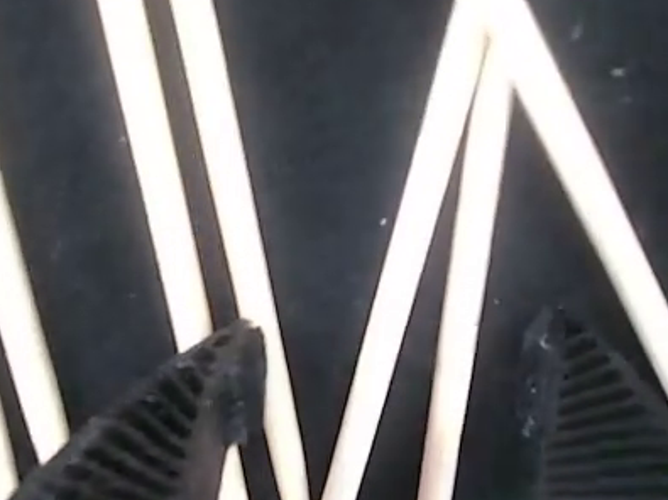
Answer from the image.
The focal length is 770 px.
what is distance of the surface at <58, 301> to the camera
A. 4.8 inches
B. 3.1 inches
A
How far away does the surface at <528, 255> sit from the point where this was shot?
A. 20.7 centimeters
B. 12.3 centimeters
B
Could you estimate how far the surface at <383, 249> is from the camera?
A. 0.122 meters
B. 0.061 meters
A
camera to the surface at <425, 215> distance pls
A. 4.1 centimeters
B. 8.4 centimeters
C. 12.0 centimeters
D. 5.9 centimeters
C
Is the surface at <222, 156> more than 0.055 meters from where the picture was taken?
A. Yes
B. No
A
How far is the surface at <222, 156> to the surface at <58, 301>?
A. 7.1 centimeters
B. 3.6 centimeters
B
